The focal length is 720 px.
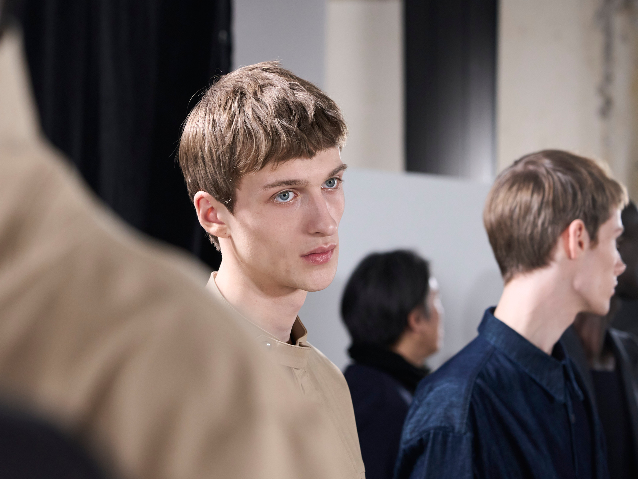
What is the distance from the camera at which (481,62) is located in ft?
11.5

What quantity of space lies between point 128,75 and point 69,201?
1.73 meters

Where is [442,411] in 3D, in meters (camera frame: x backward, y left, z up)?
(-1.31, -0.22, -0.31)

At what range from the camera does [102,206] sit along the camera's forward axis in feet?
5.30

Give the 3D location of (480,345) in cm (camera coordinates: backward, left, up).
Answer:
(-141, -32, -21)

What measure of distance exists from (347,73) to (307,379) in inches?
140

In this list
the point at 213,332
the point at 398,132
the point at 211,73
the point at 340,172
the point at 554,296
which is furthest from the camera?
the point at 398,132

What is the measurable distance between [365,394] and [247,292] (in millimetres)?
940

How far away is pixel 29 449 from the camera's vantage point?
228mm

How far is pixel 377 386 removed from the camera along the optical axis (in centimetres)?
190

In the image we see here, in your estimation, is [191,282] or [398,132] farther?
[398,132]

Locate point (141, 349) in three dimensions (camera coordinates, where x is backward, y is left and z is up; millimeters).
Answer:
(-292, 72, -44)

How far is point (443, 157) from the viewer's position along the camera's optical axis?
11.3 ft

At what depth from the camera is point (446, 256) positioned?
7.47 feet

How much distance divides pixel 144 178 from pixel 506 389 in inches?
44.8

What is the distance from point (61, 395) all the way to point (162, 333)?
45mm

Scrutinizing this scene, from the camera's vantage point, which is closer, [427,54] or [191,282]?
[191,282]

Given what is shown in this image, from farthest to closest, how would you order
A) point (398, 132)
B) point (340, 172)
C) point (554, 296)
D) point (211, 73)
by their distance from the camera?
point (398, 132)
point (211, 73)
point (554, 296)
point (340, 172)

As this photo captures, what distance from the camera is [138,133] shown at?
6.45 feet

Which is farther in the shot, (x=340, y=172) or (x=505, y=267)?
(x=505, y=267)

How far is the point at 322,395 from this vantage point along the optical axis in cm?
102

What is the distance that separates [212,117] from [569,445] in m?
0.92

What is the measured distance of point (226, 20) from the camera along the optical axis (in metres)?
2.12
